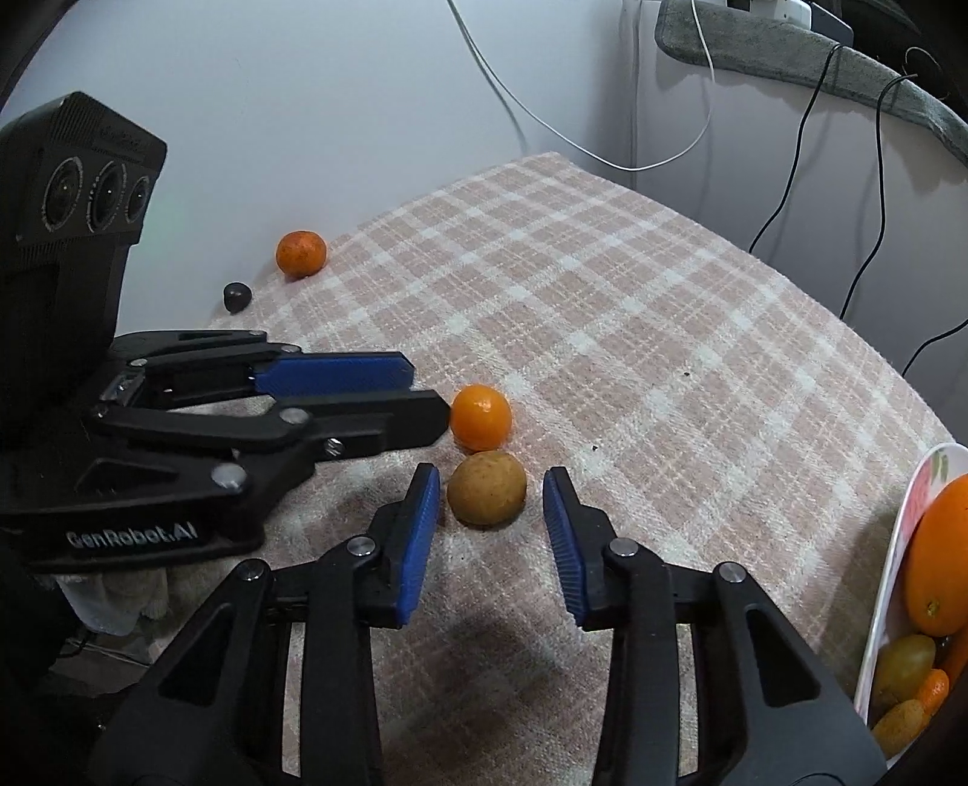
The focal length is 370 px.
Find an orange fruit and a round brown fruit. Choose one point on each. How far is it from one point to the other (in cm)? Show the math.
Orange fruit: pixel (300, 252), depth ≈ 23.0 cm
Round brown fruit: pixel (489, 484), depth ≈ 11.6 cm
Gap across the image ≈ 18.3 cm
Depth gap = 23.0 - 11.6 = 11.4 cm
Straight-line distance = √(gap across the image² + depth gap²) = √(18.3² + 11.4²) = 21.6 cm
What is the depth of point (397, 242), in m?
0.252
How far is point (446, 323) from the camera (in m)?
0.191
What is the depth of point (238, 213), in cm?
21.6
